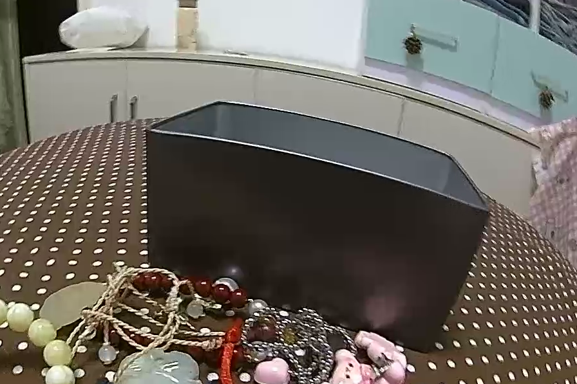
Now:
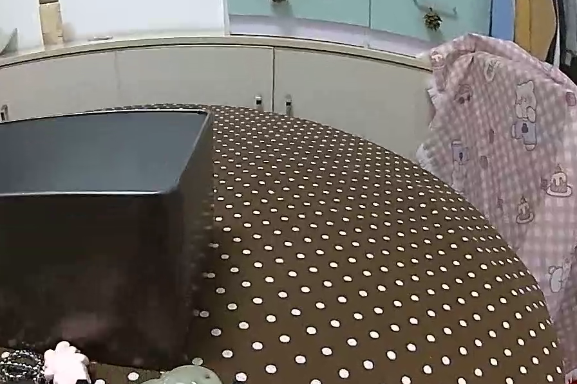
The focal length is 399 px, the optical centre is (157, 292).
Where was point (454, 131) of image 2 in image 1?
[550, 209]
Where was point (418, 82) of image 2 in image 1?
[527, 156]
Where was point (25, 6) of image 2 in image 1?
[160, 6]
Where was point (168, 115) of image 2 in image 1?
[415, 147]
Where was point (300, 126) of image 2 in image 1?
hidden
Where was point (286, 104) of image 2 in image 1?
hidden
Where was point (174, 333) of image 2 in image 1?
[438, 318]
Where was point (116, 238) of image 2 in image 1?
[442, 232]
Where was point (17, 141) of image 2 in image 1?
[276, 129]
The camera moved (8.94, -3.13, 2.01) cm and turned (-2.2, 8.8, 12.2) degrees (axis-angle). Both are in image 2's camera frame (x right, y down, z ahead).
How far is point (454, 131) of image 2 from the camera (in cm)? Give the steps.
Same point in image 1: (550, 209)
Lens distortion: too large to triangulate
Depth by eye: about 68.7 cm
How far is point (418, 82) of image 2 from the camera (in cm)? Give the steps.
Same point in image 1: (527, 156)
Lens distortion: too large to triangulate
Depth by eye: about 69.5 cm
